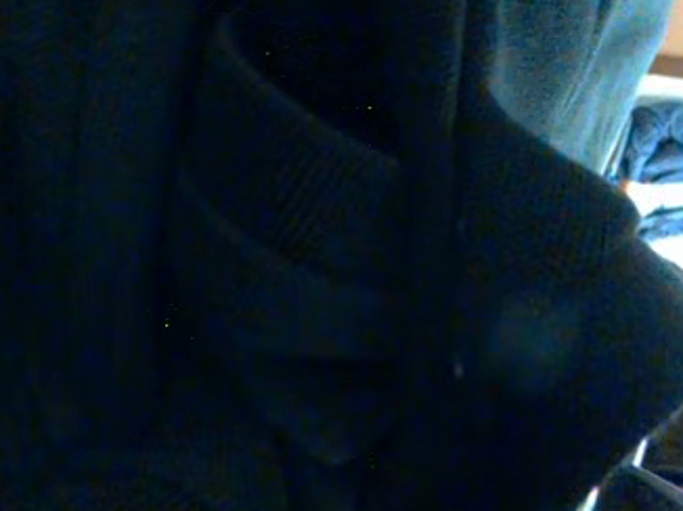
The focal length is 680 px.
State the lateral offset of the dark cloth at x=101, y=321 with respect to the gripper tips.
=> Just about 0.8 in to the left.
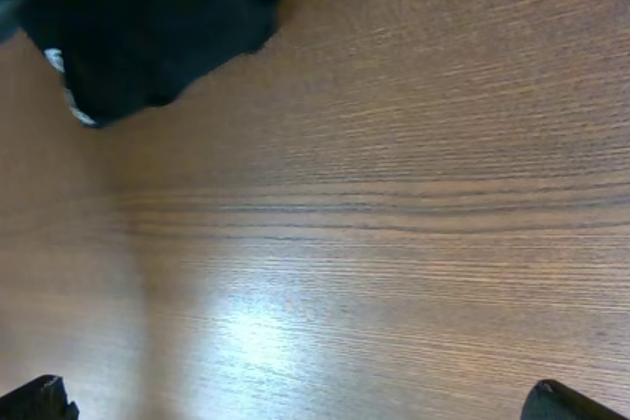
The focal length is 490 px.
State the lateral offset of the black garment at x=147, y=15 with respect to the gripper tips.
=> Just about 3.6 in to the left.
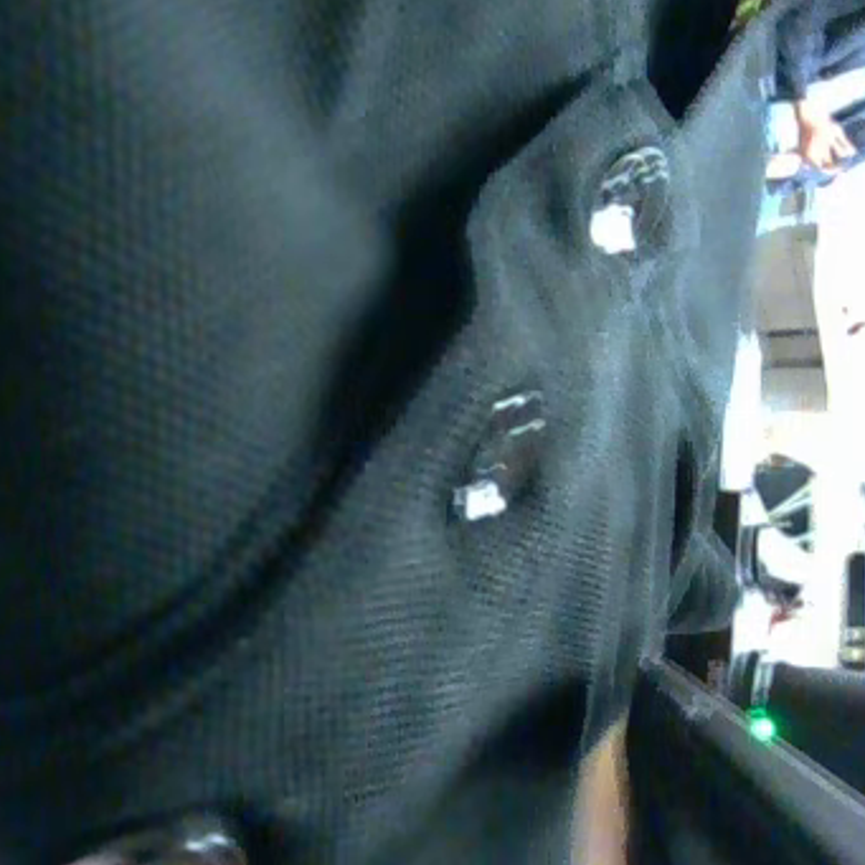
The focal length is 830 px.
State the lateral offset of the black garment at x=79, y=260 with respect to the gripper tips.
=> Just about 0.7 in to the left.
